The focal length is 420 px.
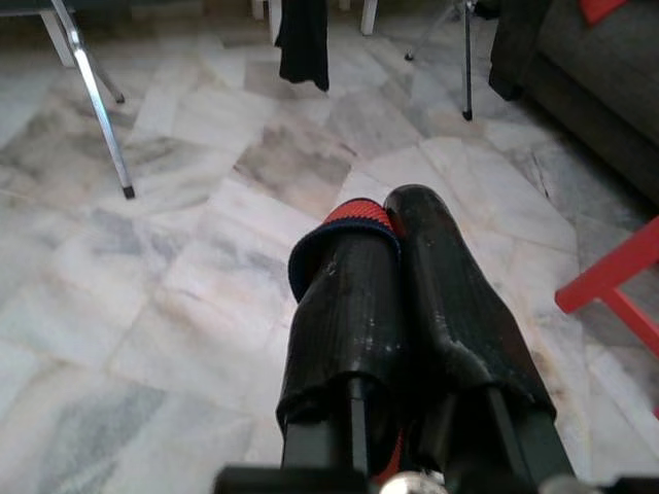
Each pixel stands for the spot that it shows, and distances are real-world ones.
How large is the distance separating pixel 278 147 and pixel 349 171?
0.716 feet

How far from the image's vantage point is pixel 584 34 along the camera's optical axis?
1.062m

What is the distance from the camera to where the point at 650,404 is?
2.732 ft

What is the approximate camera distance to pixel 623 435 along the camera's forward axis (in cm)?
79.2

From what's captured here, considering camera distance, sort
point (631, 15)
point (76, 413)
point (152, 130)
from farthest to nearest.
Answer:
1. point (152, 130)
2. point (631, 15)
3. point (76, 413)

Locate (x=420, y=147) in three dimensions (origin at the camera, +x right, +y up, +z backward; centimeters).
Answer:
(26.7, 27.8, -123.6)

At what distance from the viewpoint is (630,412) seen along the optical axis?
2.689 feet

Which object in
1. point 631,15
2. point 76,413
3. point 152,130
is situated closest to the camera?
point 76,413

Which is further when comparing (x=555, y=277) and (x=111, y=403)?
(x=555, y=277)

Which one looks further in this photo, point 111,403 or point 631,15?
point 631,15

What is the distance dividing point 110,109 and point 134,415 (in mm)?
918

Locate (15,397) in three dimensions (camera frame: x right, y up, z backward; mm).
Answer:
(-567, -282, -740)

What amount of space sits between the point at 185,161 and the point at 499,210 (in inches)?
33.69

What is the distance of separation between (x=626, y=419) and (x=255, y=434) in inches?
28.26

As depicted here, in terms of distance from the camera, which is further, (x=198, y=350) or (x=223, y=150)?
(x=223, y=150)

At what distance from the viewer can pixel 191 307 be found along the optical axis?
2.847ft

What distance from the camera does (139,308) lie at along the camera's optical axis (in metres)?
0.857

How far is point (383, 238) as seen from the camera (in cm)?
7.1

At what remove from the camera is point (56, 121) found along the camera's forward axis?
1.185 metres

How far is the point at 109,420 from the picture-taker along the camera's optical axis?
2.394 ft

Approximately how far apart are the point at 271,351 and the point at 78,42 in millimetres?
790

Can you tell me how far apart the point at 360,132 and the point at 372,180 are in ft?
0.682

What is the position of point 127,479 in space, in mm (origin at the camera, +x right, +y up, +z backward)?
(-338, -394, -680)
